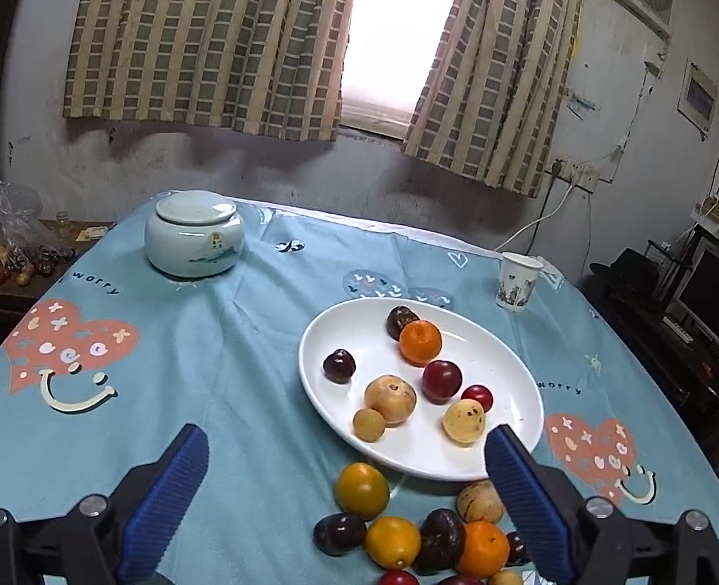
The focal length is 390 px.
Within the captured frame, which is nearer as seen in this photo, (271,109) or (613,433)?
(613,433)

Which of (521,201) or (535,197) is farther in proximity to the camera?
(521,201)

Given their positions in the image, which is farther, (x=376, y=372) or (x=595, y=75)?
(x=595, y=75)

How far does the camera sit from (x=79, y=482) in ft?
0.643

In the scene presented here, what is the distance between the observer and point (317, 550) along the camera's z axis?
0.711 ft

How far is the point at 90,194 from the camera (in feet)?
3.473

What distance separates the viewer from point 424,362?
0.407m

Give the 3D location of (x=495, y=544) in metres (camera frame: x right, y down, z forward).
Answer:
(0.098, 0.174, 0.216)

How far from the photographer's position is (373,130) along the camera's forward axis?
3.615 ft

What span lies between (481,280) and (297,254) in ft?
1.067

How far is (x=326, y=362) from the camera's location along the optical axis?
0.359 m

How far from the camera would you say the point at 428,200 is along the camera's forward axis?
1.232 m

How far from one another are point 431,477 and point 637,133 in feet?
5.016

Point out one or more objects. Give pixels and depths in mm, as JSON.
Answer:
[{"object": "white oval plate", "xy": [339, 401], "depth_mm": 342}, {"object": "curtains", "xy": [214, 24], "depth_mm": 794}, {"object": "paper cup", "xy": [518, 281], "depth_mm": 584}, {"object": "tablecloth", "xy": [233, 363], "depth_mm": 351}, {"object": "lidded pale ceramic jar", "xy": [195, 235], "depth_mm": 430}]

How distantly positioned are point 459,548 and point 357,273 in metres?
0.422

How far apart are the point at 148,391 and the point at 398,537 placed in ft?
0.770

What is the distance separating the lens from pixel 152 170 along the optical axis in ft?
3.509

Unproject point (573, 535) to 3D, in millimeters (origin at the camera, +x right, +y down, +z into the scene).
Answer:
(45, 49, 59)
